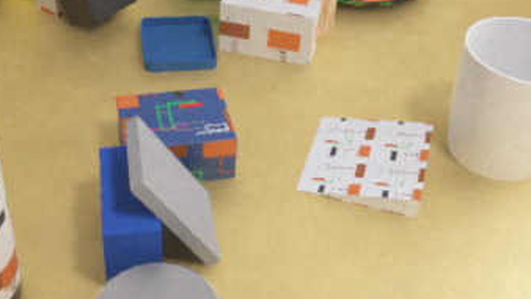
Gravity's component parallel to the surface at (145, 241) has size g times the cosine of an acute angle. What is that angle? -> roughly 0°
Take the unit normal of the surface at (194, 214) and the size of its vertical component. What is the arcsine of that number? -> roughly 33°
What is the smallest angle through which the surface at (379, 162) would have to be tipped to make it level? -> roughly 11°
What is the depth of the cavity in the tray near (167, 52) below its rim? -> roughly 0.9 cm
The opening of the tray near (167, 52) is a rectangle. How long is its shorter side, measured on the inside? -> roughly 6.6 cm
